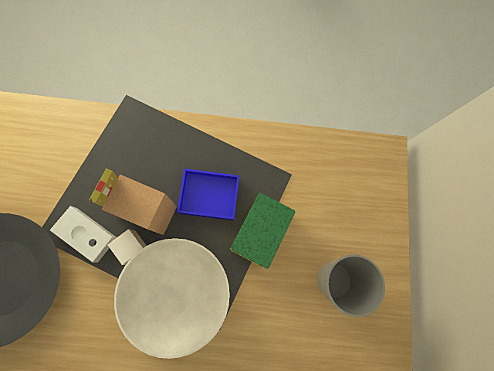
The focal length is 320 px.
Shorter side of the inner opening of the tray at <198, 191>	7 cm
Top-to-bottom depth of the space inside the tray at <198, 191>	2 cm
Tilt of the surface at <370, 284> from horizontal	82 degrees
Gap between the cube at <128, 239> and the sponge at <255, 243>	14 cm
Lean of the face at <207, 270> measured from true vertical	49 degrees
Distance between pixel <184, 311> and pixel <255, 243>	16 cm
